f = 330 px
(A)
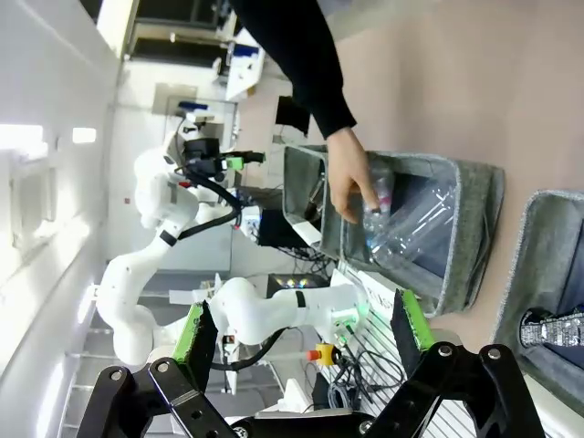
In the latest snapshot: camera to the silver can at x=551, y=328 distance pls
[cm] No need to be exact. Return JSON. {"estimate_cm": 28}
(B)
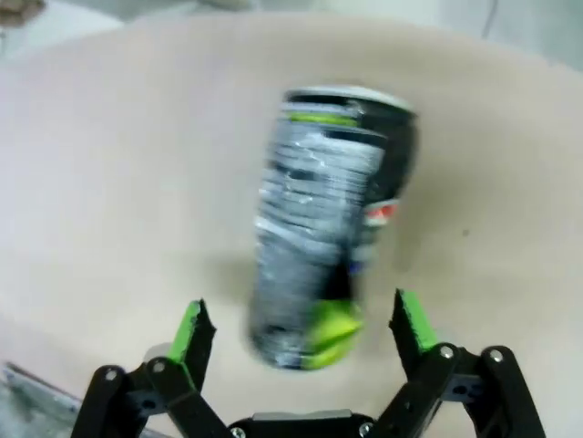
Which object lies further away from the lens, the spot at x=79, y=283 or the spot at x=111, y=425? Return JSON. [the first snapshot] {"estimate": "spot at x=79, y=283"}
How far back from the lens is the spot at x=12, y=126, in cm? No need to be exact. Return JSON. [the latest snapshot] {"estimate_cm": 18}
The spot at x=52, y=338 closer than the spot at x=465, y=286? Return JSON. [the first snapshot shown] {"estimate": false}
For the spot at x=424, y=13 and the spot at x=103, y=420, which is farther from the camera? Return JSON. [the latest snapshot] {"estimate": "spot at x=424, y=13"}
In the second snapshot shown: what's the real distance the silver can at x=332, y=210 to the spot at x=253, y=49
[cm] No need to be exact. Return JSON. {"estimate_cm": 9}
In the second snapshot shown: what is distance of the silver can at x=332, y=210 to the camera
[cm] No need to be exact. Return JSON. {"estimate_cm": 11}
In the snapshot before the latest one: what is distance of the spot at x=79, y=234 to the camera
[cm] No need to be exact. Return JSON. {"estimate_cm": 335}
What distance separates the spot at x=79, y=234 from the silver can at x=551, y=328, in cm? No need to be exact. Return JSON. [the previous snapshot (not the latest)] {"estimate_cm": 413}
